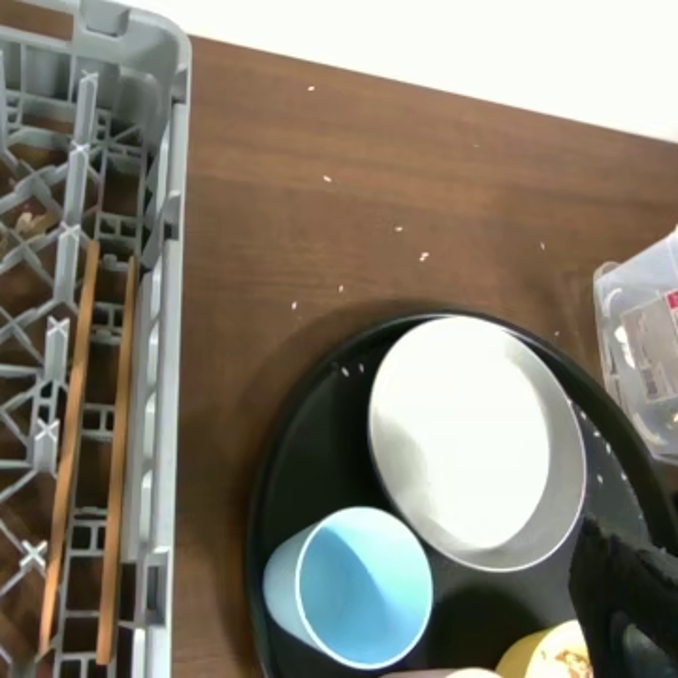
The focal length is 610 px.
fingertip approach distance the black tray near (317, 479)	259 mm
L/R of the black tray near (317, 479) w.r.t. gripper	right
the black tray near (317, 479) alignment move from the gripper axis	right 26 mm, down 194 mm
